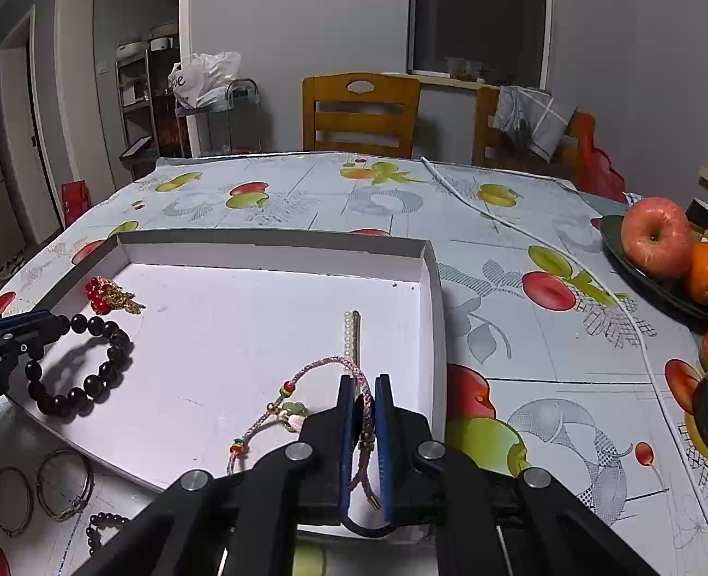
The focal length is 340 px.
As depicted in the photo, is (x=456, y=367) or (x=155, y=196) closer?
(x=456, y=367)

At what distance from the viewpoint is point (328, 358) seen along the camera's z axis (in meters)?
0.19

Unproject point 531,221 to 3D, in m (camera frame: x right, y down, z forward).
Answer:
(0.212, -0.082, 0.358)

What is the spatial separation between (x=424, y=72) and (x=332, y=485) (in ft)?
4.43

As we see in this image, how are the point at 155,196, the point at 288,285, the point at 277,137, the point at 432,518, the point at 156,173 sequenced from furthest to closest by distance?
the point at 277,137
the point at 156,173
the point at 155,196
the point at 288,285
the point at 432,518

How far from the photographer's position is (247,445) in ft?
0.48

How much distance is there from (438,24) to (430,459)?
140.0 cm

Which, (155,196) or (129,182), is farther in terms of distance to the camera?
(129,182)

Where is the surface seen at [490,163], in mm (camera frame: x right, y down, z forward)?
(452, -422, 1007)

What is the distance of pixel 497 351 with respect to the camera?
0.654 ft

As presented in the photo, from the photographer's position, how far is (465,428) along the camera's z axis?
0.16 metres

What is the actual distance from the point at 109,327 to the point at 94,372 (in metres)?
0.04

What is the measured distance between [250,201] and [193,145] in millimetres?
1254

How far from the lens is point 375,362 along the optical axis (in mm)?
190

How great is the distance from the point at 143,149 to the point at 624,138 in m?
2.84

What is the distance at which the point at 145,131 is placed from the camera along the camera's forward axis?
2.00 metres

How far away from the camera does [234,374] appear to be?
0.598ft

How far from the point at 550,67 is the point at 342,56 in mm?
787

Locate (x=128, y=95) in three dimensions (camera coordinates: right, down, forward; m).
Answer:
(-1.650, -1.427, 1.740)

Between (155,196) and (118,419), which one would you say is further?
(155,196)

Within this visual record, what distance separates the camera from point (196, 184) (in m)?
0.46

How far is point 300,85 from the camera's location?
43.87 inches

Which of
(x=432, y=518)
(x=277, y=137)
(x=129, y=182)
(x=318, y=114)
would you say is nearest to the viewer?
(x=432, y=518)
